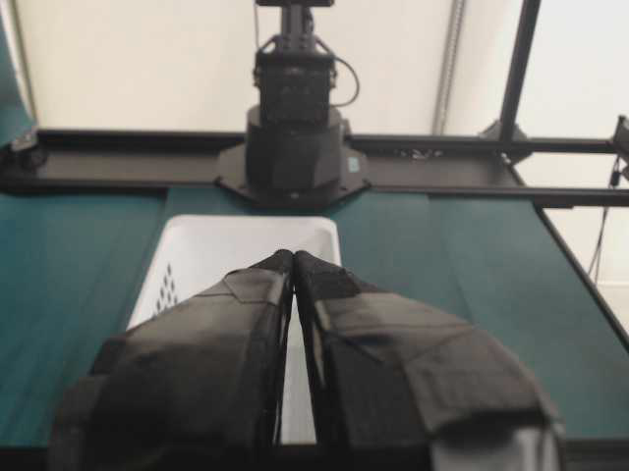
Operator: Out of the point at (552, 180) and the point at (372, 270), which one is the farther away? Tell me briefly.
Robot: The point at (552, 180) is deeper.
Operator: Does the camera see the point at (374, 85) at a greater distance than the point at (470, 248)?
Robot: yes
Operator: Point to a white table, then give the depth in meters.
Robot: I don't see any white table in this image.
Operator: Locate the table and estimate the distance from the camera (meters).
Robot: (393, 245), 0.70 metres
Operator: What is the distance between the camera and the basket near (206, 245)? A rough figure will do. Tell me briefly.
Robot: 0.53 metres, roughly.
